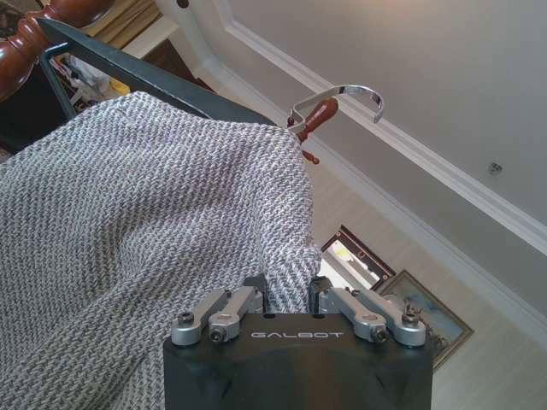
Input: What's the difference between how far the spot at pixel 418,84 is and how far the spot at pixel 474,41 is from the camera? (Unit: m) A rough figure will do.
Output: 0.6m behind.
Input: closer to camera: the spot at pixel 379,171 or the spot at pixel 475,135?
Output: The spot at pixel 475,135, it seems.
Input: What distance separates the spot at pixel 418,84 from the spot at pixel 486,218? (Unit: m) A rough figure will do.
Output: approx 1.2m
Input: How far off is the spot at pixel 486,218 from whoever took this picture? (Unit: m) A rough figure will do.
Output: 2.6m from the camera.
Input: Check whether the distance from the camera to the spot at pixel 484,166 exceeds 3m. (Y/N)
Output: N
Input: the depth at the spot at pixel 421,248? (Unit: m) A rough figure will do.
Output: The camera is 3.5m from the spot at pixel 421,248.
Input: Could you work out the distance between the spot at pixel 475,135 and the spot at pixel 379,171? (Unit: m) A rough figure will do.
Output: They're about 1.3m apart.
